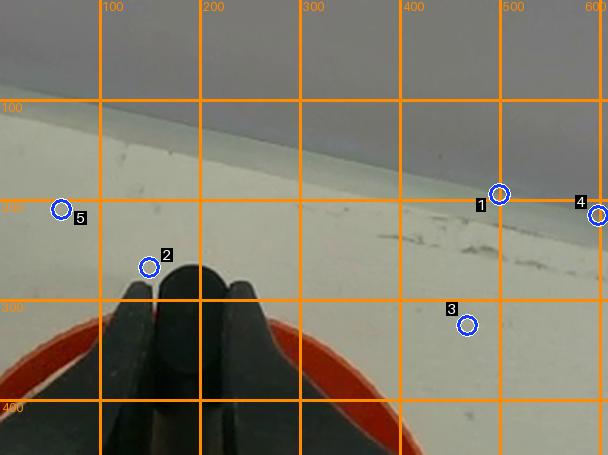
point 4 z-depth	0.44 m
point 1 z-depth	0.43 m
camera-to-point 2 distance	0.36 m
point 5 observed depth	0.36 m
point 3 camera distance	0.39 m
